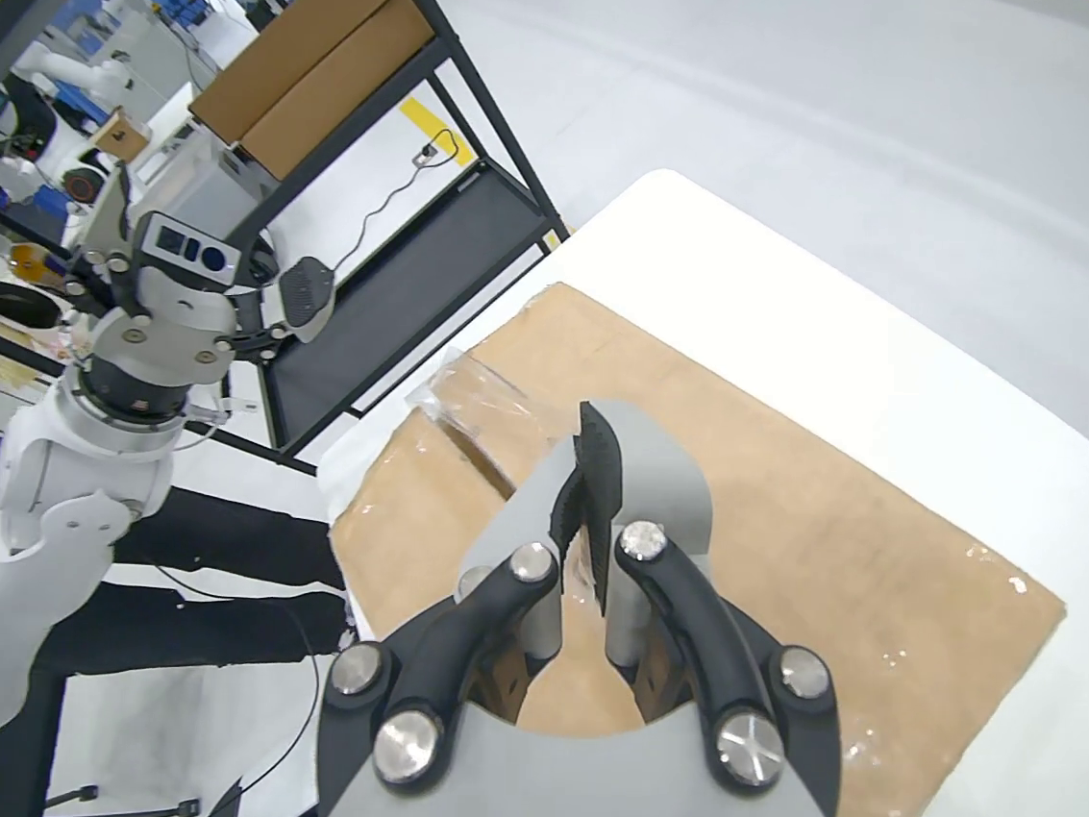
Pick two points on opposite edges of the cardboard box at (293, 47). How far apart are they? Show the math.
True size ~ 6.9 cm
Edges: (271, 23), (312, 67)
Size in the image = sqrt((312 - 271)**2 + (67 - 23)**2) = 60 px
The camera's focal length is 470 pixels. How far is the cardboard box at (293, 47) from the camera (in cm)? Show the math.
Distance from the camera = focal length * true size / size in the image = 470 * 6.9 / 60 = 54.0 cm
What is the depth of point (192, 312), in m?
0.280
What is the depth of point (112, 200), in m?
0.218
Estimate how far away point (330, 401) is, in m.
0.909
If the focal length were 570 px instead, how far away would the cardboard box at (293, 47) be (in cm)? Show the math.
Distance from the camera = focal length * true size / size in the image = 570 * 6.9 / 60 = 65.5 cm
